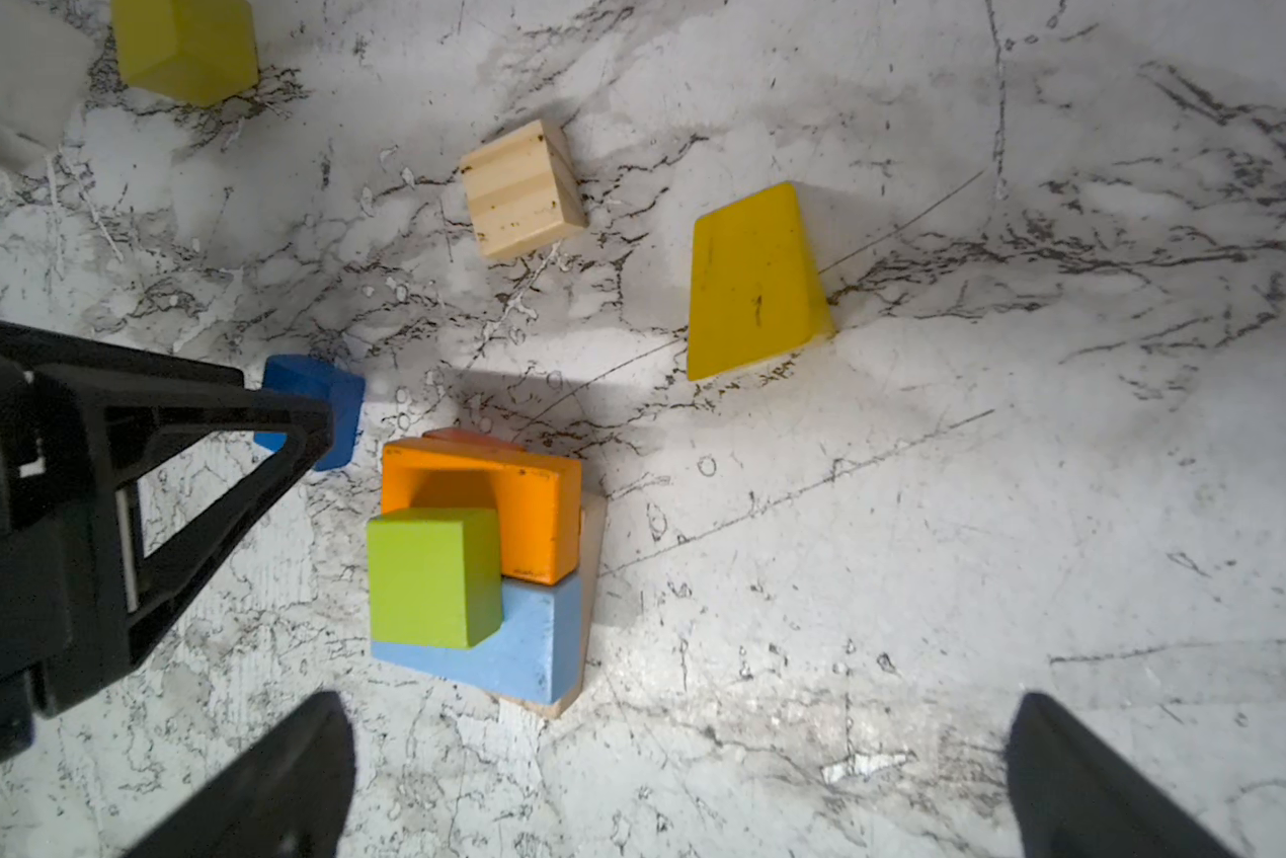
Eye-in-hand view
### The blue cube @ x=289, y=368 would vanish from the frame earliest under a pan in which direction, left or right? Format: JSON
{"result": "right"}

### If the tan cube @ x=525, y=204 is to end up where the blue cube @ x=289, y=368 is now, must it go right or left in the camera view? Format: JSON
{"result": "left"}

### To tow the green cube @ x=430, y=545 closer to the centre of the photo, which side of it should the rope be tied to, right or left? Format: JSON
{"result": "right"}

### Is the orange block @ x=430, y=469 most distant from the right or left edge of the photo? Format: JSON
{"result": "right"}

